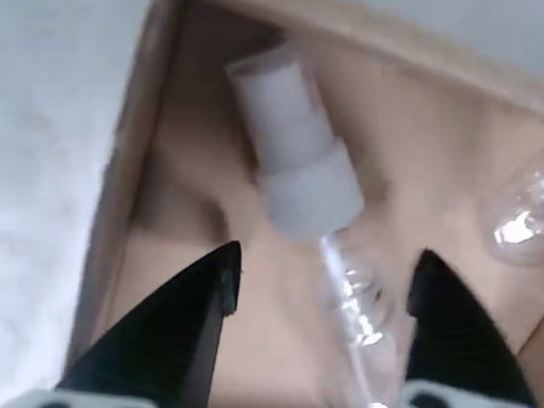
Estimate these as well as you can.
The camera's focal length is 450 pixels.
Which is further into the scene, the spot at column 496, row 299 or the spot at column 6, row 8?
I'd go with the spot at column 496, row 299.
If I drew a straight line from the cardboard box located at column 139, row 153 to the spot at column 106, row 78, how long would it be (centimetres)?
Straight line: 2.1 centimetres.
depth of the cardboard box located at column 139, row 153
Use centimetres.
Close to 12.1 centimetres.
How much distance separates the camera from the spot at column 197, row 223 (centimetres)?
The spot at column 197, row 223 sits about 13.2 centimetres away.
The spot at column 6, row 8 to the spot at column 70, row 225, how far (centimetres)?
Around 5.2 centimetres.
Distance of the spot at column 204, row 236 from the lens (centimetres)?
That's 13.4 centimetres.
